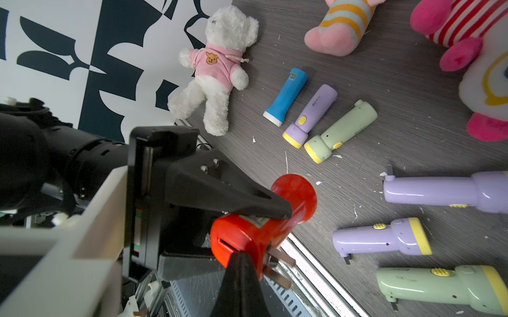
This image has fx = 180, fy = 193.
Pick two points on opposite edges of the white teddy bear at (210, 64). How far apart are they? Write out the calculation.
Real size ≈ 20.9 cm
Edge pixels: (180, 51), (248, 81)
Size in the image = √((248 - 180)² + (81 - 51)²) = 74 px
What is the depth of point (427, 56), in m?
0.271
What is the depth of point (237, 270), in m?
0.079
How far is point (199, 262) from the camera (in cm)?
12.0
